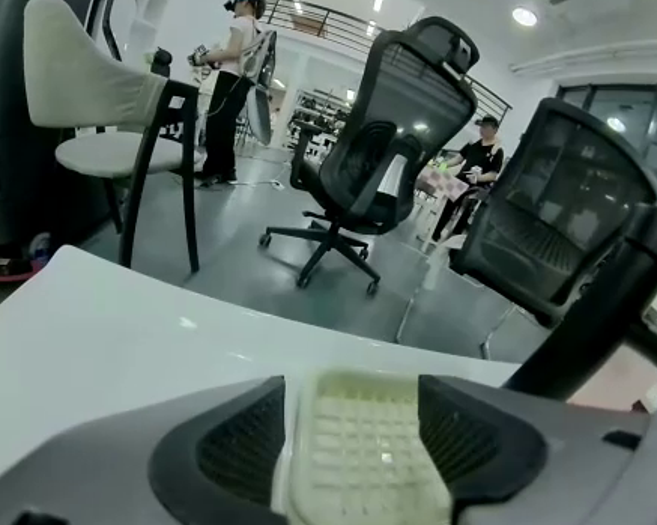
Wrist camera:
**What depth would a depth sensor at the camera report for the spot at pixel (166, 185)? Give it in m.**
1.45 m.

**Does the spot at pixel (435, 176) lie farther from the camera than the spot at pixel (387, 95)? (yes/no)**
Yes.

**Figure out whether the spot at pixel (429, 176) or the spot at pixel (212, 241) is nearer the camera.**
The spot at pixel (212, 241).

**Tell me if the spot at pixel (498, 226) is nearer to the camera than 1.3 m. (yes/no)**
Yes.

